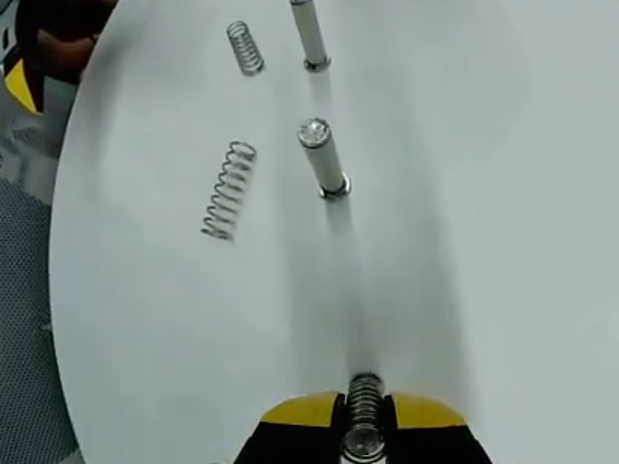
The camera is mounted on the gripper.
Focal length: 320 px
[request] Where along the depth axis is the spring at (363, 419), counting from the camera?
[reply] around 97 mm
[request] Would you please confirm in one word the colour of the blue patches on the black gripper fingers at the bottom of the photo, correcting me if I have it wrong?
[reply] Yellow
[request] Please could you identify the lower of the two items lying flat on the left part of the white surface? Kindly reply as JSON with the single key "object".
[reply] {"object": "spring"}
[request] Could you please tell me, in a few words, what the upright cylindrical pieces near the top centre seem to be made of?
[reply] Shiny metal
